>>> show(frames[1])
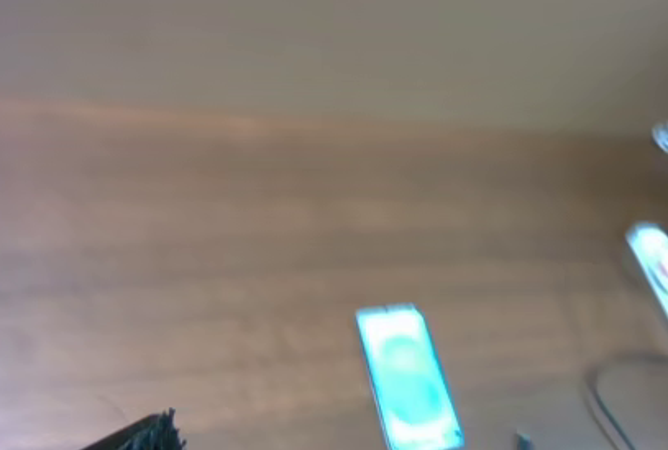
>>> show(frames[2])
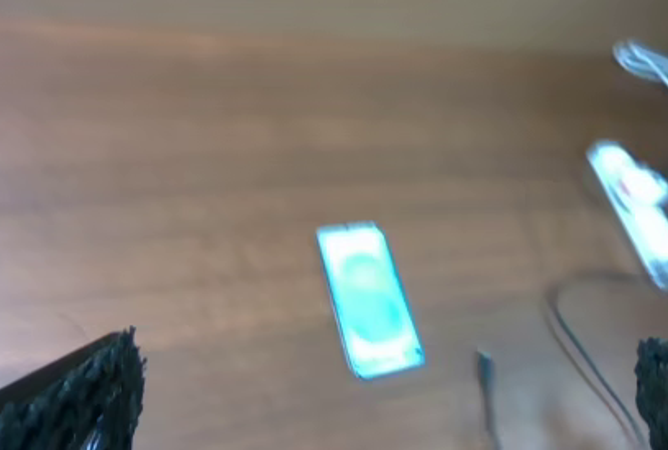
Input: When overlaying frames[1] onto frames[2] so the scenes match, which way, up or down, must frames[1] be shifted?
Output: up
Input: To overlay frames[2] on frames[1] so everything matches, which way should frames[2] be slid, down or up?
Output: down
